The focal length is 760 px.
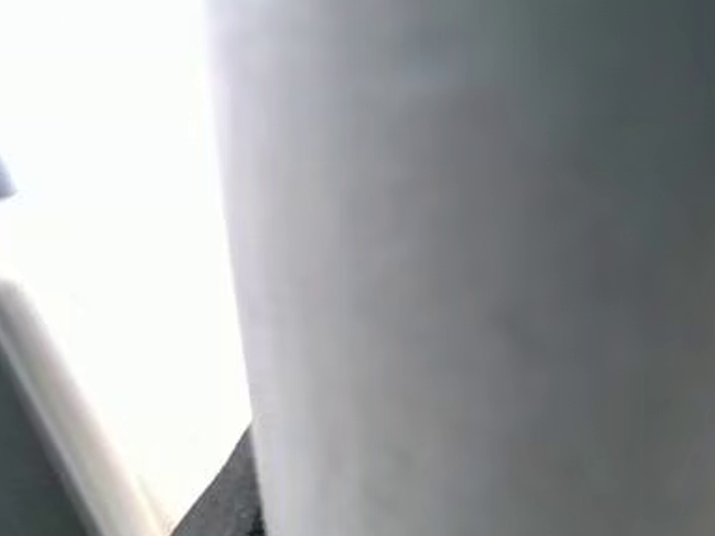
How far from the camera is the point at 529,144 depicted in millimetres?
43

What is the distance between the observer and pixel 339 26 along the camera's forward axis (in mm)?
46

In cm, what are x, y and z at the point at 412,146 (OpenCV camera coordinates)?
(0.3, -0.7, 4.5)

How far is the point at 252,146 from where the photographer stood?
0.175 ft

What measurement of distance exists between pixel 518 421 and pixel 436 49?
24mm

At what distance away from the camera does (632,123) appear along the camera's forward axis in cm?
4.1

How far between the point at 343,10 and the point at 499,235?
16 millimetres

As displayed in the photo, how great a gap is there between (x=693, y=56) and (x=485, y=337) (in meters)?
0.020

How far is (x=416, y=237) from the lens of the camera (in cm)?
4.7

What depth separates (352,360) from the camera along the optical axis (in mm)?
53

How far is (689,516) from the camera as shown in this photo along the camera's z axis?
0.052 meters

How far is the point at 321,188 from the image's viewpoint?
0.163ft

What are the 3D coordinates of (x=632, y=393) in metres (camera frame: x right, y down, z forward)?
(0.018, 0.008, 0.047)

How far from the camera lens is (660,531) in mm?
52

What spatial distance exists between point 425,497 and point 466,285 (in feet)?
0.056

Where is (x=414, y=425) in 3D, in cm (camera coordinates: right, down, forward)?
(0.4, 1.1, 5.2)
